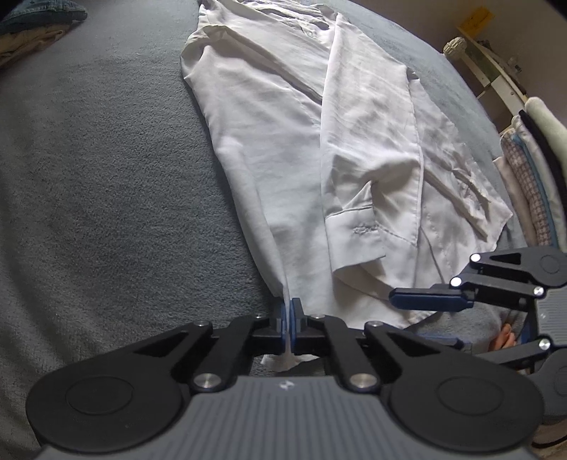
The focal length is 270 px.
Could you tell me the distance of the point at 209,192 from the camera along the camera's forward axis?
184 millimetres

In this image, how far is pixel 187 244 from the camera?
0.17m

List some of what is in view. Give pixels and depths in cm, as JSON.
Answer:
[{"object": "white shirt", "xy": [284, 149], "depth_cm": 21.4}, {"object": "grey bed", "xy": [106, 177], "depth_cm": 15.7}]

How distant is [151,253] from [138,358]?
0.11 m

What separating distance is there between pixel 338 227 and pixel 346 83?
216mm

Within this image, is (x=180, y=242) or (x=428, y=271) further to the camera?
(x=428, y=271)

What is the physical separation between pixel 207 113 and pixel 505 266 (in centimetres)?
25.7

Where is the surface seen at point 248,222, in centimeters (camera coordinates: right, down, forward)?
(-2.4, -1.3, 17.6)

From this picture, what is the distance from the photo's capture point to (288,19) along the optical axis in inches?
13.21

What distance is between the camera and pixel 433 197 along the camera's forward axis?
10.63 inches

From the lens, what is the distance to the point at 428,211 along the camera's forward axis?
25.7cm

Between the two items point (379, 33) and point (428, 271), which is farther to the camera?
point (379, 33)

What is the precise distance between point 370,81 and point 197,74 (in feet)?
0.82

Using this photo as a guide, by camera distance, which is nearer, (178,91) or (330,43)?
(178,91)

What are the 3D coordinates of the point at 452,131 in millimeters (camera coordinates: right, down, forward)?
(306, -201, 379)

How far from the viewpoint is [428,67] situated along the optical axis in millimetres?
524

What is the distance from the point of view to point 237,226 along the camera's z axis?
0.18 m

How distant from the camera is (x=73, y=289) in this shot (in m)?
0.13
